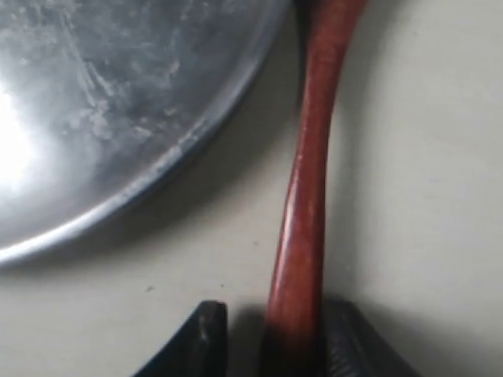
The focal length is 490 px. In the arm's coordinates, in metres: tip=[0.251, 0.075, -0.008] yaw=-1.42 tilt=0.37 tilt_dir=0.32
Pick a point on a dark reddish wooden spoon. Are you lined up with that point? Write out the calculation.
Dark reddish wooden spoon: at (287, 374)
Spot straight below the gripper: (278, 335)
Error right in the picture ≈ 0.003 m
Error up in the picture ≈ -0.009 m
Picture right, in the arm's axes = (cos(yaw), sin(yaw)) = (cos(-1.42), sin(-1.42)) = (0.150, -0.989)
Picture up, in the arm's axes = (-sin(yaw), cos(yaw)) = (0.989, 0.150)
Move = error right · picture right + error up · picture up = 0.003 · (0.150, -0.989) + (-0.009) · (0.989, 0.150) = (-0.008, -0.004) m
Goal = tip + move = (0.251, 0.075) + (-0.008, -0.004) = (0.243, 0.071) m
Distance to move = √((-0.008)² + (-0.004)²) = 0.009 m
Lined up (within 0.02 m)? 0.009 < 0.02, so yes
